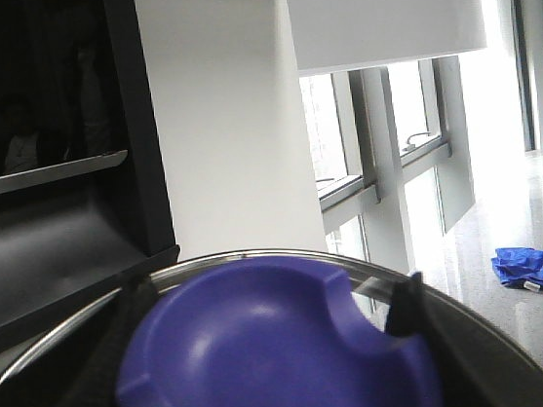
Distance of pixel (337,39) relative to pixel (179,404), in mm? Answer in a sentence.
Pixel (179,404) and pixel (337,39) are 1076 mm apart.
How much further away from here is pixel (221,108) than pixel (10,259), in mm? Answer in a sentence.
Pixel (221,108) is farther from the camera than pixel (10,259) by 229 mm.
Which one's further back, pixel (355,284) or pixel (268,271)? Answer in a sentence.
Between pixel (355,284) and pixel (268,271), the more distant from the lens is pixel (355,284).
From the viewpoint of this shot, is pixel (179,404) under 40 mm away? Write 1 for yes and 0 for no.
0
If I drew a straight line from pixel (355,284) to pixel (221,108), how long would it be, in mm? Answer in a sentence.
The real-world distance between pixel (355,284) and pixel (221,108) is approximately 491 mm.
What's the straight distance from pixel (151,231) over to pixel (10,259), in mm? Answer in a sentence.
Measured point to point, pixel (151,231) and pixel (10,259) are 117 mm apart.
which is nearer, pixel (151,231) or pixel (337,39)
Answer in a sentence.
Between pixel (151,231) and pixel (337,39), the one that comes first in depth is pixel (151,231).
